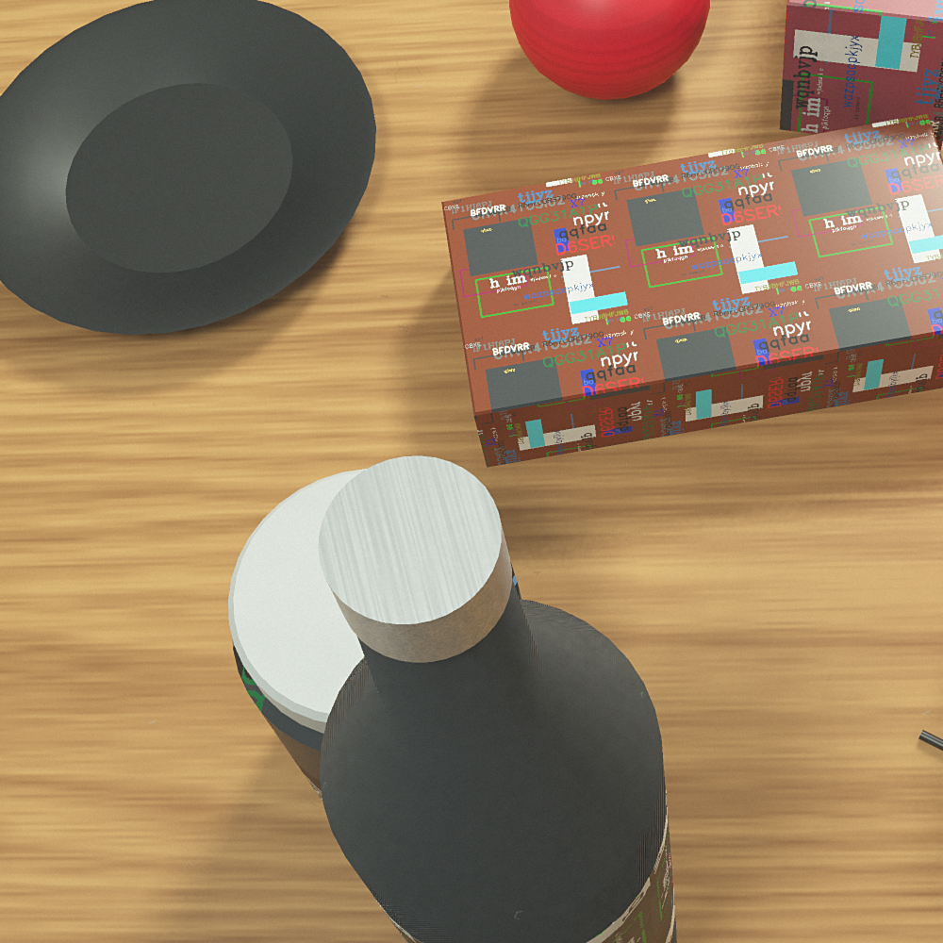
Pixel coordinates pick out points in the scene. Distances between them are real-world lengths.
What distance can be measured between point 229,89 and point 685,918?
14.99 inches

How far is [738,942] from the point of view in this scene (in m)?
0.540

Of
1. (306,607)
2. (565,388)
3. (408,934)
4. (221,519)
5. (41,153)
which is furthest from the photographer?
(41,153)

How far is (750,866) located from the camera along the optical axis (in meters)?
0.550

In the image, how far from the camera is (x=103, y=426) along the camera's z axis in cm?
65.4

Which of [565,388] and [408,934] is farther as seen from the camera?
[565,388]

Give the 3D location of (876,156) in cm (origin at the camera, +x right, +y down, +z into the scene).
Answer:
(14.4, -11.2, 61.8)

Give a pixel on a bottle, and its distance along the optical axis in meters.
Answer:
[484, 733], 0.324 meters

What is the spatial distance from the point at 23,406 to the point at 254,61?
0.566ft

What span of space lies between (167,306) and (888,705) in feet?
0.989

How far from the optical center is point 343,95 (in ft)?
2.273

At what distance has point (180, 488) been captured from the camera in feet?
2.092

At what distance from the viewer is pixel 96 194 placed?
69.9 centimetres

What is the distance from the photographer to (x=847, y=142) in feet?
2.042

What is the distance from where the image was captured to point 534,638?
1.117ft

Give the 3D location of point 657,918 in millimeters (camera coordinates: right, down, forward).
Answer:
(48, 115, 447)

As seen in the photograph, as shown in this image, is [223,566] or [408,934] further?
[223,566]

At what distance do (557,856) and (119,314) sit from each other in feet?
1.199
